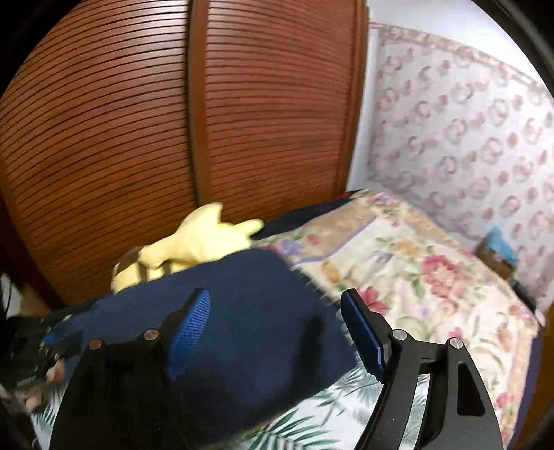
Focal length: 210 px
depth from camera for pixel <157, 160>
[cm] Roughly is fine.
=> 45 cm, roughly.
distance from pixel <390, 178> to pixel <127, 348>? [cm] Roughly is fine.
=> Looks like 154 cm.
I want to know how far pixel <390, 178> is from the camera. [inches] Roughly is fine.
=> 50 in from the camera.
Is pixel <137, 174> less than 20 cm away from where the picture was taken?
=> no
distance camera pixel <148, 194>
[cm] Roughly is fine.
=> 48 cm from the camera.
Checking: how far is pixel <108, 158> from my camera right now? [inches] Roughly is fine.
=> Around 14 in.
